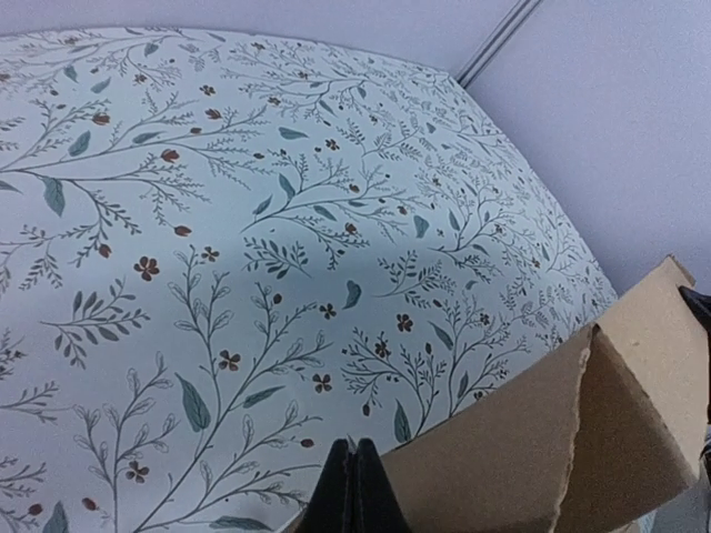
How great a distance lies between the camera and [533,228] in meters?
0.538

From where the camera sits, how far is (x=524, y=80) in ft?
2.330

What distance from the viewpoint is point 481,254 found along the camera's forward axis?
417mm

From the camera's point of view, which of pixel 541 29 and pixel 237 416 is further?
pixel 541 29

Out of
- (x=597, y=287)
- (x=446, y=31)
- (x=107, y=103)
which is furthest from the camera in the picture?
(x=446, y=31)

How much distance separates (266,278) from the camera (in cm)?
26.1

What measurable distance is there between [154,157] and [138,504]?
0.800ft

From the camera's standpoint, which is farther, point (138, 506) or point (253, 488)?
point (253, 488)

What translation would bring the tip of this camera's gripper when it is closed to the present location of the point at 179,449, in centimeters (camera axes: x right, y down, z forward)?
(-9.4, 4.9, 8.1)

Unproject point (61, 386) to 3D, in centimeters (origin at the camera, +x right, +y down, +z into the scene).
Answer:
(-15.7, 6.8, 15.6)

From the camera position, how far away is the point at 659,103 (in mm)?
513

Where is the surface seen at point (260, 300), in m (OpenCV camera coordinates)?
(-0.062, 0.026, 0.250)

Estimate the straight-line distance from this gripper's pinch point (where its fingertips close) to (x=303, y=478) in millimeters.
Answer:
133

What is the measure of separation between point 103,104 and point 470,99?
693 millimetres

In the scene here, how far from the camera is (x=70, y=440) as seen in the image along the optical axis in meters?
0.144

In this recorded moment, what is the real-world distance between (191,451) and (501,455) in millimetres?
163

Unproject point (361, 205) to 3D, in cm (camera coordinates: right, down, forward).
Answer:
(0.9, -5.2, 35.4)

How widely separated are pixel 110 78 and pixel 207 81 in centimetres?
10.2

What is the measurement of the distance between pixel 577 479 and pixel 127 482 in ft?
0.655

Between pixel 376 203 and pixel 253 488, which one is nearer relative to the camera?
pixel 253 488

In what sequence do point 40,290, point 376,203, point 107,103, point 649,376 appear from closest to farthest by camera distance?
point 649,376, point 40,290, point 107,103, point 376,203

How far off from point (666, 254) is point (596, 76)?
15.05 inches

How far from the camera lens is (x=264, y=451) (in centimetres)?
19.7

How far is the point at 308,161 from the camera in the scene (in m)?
0.352

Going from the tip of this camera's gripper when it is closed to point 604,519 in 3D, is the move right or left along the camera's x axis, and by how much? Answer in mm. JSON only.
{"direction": "right", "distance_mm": 75}

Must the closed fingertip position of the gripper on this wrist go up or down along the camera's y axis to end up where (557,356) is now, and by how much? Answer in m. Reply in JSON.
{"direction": "up", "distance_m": 0.024}

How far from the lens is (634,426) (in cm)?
7.6
